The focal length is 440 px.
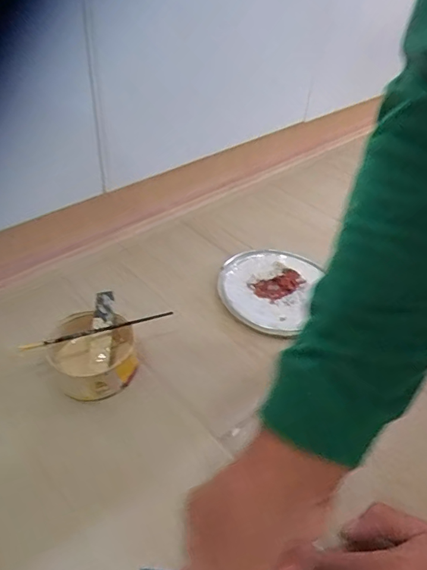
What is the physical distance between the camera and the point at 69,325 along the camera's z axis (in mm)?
455

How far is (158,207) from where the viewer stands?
666 millimetres

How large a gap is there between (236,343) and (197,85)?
30.0cm

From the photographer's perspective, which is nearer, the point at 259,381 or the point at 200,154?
the point at 259,381

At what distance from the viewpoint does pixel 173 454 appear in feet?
1.333

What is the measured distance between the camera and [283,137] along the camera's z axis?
79.4 cm

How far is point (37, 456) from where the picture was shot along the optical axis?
39.6cm

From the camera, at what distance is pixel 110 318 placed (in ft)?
1.502

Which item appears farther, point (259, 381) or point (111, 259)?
point (111, 259)

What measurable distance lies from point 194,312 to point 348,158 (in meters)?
0.456

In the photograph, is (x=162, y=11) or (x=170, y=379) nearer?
(x=162, y=11)

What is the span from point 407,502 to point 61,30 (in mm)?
456

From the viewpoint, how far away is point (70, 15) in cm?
27.8

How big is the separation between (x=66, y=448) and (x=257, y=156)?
1.856 feet

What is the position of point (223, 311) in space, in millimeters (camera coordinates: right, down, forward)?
(12, 32, 537)

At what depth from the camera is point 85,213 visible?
0.564 m

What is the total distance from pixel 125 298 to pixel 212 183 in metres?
0.284

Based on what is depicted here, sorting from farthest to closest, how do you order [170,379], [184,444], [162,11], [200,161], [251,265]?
[200,161]
[251,265]
[170,379]
[184,444]
[162,11]

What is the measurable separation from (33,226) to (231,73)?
0.995 feet

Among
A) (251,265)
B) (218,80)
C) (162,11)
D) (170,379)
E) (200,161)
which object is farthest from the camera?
(200,161)

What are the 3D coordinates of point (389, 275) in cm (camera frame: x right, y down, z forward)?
(9.6, -0.5, 24.1)

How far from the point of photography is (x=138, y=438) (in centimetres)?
41.4

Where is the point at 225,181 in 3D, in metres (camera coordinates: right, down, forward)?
(0.019, -0.174, 0.743)
